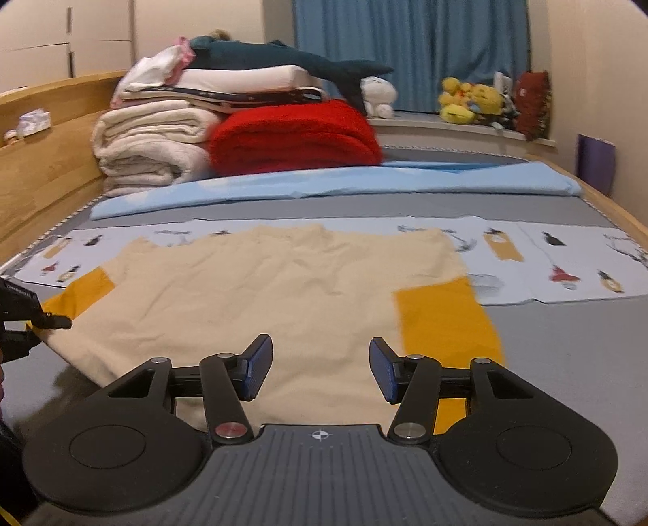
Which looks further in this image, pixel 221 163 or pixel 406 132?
pixel 406 132

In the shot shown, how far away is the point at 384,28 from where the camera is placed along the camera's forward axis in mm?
1499

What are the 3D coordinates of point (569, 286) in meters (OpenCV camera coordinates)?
(0.449, 0.027, 0.410)

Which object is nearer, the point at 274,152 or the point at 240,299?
the point at 240,299

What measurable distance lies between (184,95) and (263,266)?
932mm

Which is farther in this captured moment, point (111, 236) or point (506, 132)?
point (506, 132)

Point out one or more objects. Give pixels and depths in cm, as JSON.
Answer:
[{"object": "red blanket", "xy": [292, 138], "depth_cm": 87.2}, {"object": "cream shirt", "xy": [292, 291], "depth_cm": 34.7}, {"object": "grey sheet", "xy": [567, 356], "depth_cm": 29.4}, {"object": "printed pale strip", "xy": [547, 259], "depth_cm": 48.6}, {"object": "blue blanket", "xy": [324, 182], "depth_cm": 85.6}]

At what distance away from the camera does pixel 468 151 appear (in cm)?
126.9

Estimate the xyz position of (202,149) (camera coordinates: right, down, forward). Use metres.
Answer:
(-0.430, -0.441, 0.973)

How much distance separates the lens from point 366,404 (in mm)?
228

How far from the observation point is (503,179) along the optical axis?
2.720ft

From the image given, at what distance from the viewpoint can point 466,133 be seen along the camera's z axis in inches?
48.55

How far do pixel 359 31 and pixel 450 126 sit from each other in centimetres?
102.0

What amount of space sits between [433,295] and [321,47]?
6.573ft

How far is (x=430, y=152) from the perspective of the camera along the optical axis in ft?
4.06

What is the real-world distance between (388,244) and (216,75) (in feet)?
3.14

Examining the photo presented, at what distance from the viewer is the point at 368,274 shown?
384mm

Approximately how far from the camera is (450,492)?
38 millimetres
